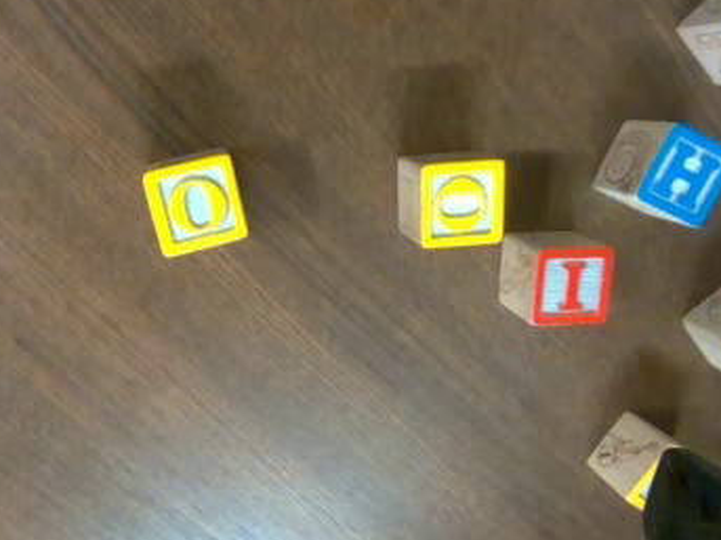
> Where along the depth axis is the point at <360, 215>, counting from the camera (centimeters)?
27.4
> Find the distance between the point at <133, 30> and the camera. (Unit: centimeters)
23.8
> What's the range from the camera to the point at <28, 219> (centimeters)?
24.6
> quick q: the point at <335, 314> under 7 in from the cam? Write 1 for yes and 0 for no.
0
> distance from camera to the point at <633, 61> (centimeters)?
28.3
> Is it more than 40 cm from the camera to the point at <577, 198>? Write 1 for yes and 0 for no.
0
